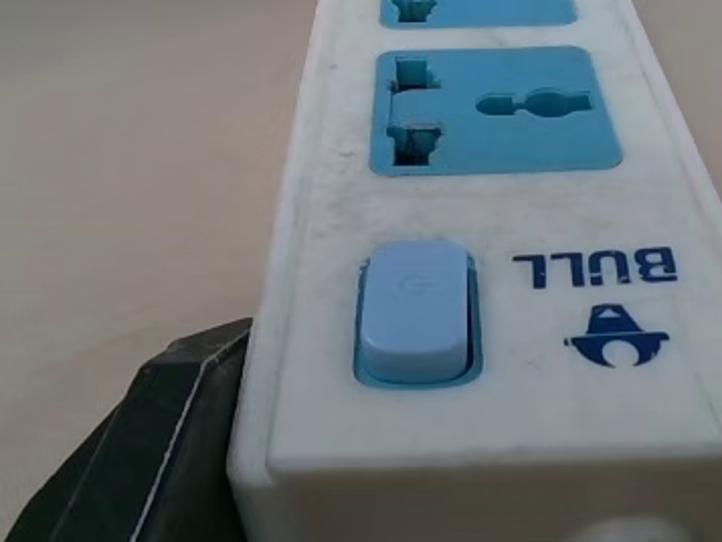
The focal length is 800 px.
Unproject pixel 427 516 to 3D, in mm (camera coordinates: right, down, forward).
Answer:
(6, 22, 72)

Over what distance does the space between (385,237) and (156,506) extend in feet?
0.129

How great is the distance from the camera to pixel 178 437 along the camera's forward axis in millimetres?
67

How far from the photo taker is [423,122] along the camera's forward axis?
4.20 inches

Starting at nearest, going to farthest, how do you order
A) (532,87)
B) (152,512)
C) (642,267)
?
(152,512) < (642,267) < (532,87)

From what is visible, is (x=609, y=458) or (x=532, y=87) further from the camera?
(x=532, y=87)

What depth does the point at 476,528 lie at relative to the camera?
7.3 cm

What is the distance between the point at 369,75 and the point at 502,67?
20 mm

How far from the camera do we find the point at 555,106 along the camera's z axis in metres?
0.111

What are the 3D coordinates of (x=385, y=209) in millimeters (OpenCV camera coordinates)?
(3, -7, 93)

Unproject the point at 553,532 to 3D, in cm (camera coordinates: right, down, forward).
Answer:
(1.8, 2.4, 7.3)

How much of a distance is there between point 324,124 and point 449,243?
0.107 ft

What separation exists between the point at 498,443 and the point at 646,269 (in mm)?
27

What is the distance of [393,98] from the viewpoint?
11.2 cm

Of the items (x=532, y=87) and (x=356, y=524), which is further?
(x=532, y=87)

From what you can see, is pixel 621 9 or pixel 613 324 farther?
pixel 621 9

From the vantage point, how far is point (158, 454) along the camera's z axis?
0.066 meters

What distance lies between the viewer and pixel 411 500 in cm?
7.1

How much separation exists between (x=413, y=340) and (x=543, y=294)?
0.016 m

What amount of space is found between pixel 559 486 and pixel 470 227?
0.032 m

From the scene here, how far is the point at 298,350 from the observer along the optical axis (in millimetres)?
77

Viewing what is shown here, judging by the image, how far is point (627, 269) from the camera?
0.269 feet

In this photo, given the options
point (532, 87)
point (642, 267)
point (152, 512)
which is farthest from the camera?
point (532, 87)
